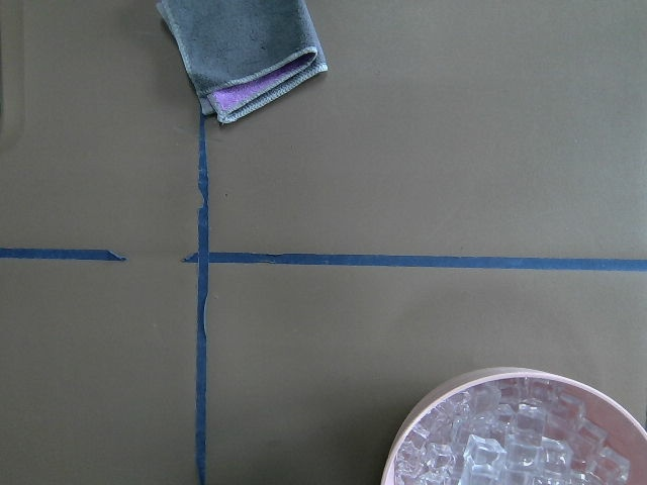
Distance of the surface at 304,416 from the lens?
It's roughly 43 cm from the lens.

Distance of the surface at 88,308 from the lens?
It's roughly 44 cm from the lens.

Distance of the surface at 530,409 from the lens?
It's roughly 36 cm from the lens.

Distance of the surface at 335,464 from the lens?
It's roughly 43 cm from the lens.

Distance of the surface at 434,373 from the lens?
It's roughly 42 cm from the lens.

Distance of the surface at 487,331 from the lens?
It's roughly 41 cm from the lens.

